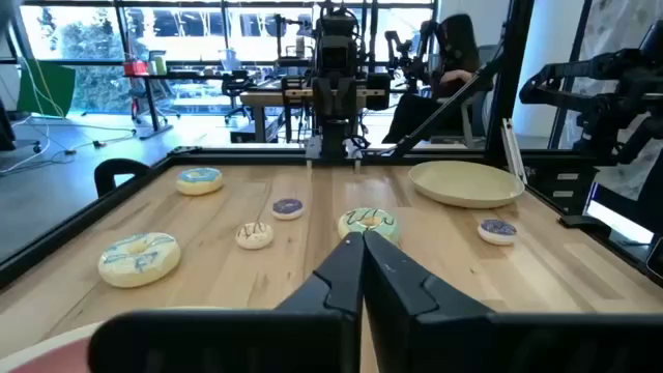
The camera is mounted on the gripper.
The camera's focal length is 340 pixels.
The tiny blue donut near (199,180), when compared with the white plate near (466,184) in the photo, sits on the left.
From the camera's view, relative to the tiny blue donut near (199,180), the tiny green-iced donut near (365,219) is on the right.
